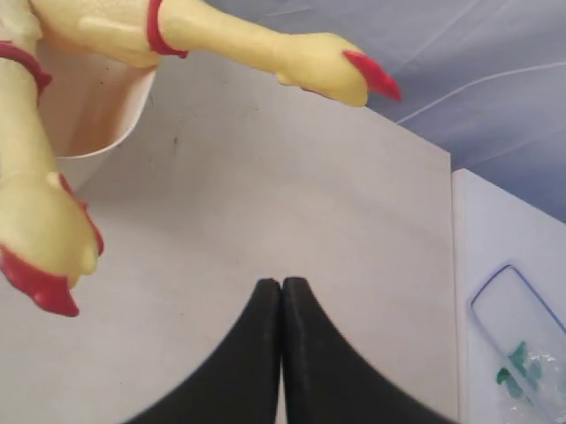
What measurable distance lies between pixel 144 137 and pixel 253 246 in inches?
6.37

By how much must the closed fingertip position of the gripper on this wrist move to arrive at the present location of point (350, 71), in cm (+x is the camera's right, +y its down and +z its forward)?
(3.7, -9.8, 11.2)

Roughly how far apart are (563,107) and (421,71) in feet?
0.82

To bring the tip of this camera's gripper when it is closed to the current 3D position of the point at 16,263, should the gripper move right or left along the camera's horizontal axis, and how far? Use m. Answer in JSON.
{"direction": "left", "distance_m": 0.110}

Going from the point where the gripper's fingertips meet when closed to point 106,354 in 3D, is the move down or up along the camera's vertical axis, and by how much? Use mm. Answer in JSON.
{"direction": "down", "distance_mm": 104}

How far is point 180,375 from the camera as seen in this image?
1.317 ft

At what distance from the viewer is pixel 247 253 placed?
0.47 m

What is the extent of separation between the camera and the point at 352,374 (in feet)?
0.24

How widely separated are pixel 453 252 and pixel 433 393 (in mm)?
203

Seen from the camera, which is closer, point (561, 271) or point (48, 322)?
point (48, 322)

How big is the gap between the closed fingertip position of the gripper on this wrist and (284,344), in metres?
0.02

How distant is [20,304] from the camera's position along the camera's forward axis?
35.3 centimetres

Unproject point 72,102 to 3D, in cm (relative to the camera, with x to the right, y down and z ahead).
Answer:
(-19.7, -8.7, 41.4)

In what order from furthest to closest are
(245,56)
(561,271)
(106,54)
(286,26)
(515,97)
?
(561,271) → (515,97) → (286,26) → (106,54) → (245,56)

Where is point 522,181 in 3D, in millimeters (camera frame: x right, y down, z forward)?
(511, -29, 935)

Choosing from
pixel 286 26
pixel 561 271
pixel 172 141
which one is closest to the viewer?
pixel 172 141

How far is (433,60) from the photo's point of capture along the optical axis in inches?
26.39

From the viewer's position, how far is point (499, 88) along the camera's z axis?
27.83 inches

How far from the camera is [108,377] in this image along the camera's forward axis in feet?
1.22

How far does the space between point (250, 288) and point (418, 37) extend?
1.432ft

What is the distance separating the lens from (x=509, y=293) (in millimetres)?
705

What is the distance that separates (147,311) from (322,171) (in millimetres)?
276

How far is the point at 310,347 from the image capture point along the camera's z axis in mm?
82

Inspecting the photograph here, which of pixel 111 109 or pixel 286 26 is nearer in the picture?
pixel 111 109

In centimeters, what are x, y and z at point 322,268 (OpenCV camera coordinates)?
(4.8, 8.8, 51.8)

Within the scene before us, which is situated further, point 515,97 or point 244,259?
point 515,97

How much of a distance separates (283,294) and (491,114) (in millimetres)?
770
